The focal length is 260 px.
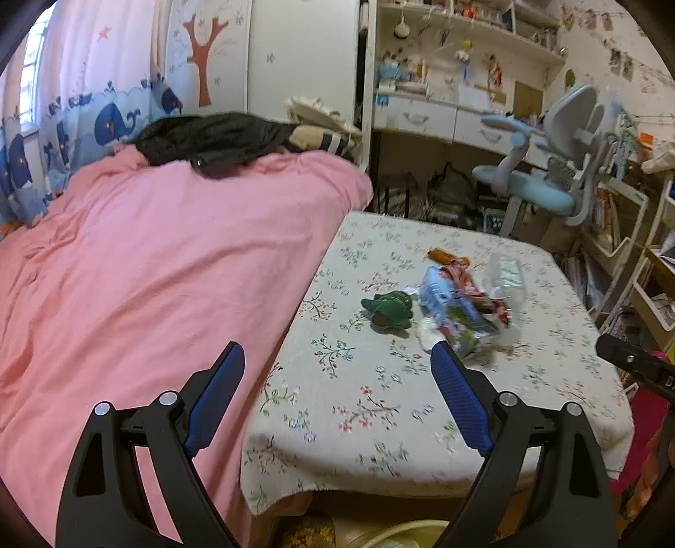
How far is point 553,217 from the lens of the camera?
83.2cm

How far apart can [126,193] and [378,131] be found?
114.5 centimetres

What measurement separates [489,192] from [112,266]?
1963 millimetres

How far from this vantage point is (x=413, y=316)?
12.63 inches

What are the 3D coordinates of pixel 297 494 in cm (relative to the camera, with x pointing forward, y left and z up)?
(19.4, 4.0, -22.4)

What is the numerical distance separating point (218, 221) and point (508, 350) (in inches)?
17.37

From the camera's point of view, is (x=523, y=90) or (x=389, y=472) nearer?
(x=389, y=472)

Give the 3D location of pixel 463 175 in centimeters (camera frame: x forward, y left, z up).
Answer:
(159.1, -88.3, 69.0)

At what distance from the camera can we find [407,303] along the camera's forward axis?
309 mm

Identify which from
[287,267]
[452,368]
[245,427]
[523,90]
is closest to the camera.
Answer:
[452,368]

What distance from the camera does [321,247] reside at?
44.0cm

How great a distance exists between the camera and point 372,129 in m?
1.167

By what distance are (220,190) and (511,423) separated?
0.572 meters

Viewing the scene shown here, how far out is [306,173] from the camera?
685 millimetres

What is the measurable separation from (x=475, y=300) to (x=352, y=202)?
45.2cm

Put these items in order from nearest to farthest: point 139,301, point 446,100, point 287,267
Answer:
point 139,301
point 287,267
point 446,100

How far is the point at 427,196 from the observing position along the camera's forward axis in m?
1.558

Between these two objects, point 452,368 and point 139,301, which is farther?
point 139,301

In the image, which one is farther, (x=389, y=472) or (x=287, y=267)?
(x=287, y=267)

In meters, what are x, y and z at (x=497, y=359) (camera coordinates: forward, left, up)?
(0.260, -0.191, -0.102)

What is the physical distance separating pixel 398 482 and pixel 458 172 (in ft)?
6.037

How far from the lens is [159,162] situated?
0.811 metres

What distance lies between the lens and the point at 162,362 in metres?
0.183
